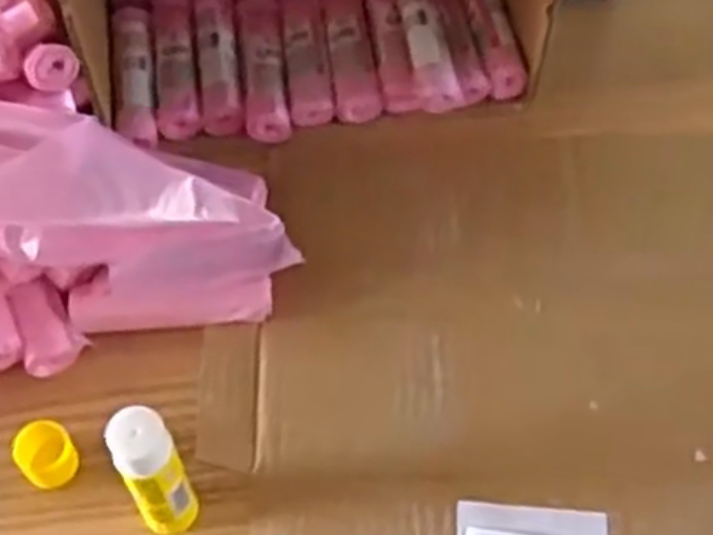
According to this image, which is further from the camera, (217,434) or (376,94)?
(376,94)

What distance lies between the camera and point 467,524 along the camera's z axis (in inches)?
22.05

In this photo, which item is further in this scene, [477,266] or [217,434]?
[477,266]

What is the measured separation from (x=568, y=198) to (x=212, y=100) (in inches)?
9.47

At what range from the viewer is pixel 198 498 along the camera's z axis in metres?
0.573

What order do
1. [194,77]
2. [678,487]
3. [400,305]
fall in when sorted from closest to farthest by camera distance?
[678,487], [400,305], [194,77]

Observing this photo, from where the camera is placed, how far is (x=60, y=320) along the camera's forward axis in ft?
2.028

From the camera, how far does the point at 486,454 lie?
0.581m

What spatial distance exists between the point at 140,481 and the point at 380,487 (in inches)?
5.39

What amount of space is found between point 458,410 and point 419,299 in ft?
0.257

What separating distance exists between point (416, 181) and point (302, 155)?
3.09 inches

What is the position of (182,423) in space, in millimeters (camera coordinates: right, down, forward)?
(-99, 89, 593)

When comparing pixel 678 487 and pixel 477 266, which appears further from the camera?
pixel 477 266

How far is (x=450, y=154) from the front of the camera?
695 mm

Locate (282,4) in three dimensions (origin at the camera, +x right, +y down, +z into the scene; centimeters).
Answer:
(-5.3, -18.7, 74.2)

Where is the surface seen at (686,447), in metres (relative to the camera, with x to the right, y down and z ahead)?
(0.182, 0.099, 0.583)

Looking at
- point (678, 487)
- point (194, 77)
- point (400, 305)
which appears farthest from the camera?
point (194, 77)

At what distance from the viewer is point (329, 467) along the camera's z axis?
22.90 inches

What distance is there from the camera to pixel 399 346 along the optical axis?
624 mm

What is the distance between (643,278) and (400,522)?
0.213 m

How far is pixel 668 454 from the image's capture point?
0.581 m

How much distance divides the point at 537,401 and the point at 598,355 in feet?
0.157

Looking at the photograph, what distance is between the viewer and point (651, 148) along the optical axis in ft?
2.223
